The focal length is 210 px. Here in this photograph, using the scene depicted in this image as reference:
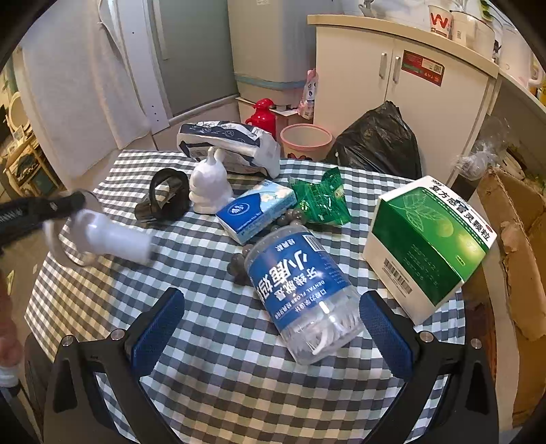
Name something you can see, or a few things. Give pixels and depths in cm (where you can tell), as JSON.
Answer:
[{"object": "checked tabletop", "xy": [212, 359], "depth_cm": 14.2}, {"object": "red thermos", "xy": [262, 115], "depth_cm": 88.1}, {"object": "cardboard box", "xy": [519, 246]}, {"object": "black rubbish bag", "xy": [379, 140], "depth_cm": 58.8}, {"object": "cream cabinet", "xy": [423, 89], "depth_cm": 43.0}]

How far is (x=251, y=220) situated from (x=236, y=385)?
14.4 cm

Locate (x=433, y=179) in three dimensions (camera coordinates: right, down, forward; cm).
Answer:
(14.9, -4.6, 15.0)

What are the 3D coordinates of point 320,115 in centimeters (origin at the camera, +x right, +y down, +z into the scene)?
(22.6, -54.0, 88.3)

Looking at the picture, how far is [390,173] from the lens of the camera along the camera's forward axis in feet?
1.98

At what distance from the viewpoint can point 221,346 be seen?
0.15 metres

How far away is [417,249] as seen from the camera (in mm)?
119

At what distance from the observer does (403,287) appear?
144 millimetres

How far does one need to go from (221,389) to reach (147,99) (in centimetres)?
126.8

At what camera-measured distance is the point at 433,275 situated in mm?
108

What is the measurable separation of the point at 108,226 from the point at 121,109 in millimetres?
1012

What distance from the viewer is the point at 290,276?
0.417 feet

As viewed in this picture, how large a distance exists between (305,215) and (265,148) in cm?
8.2

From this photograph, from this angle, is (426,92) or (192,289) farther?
(426,92)

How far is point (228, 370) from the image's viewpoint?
13.7cm

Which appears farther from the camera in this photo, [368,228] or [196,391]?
[368,228]

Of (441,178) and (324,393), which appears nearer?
(324,393)

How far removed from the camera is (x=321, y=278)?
0.12m
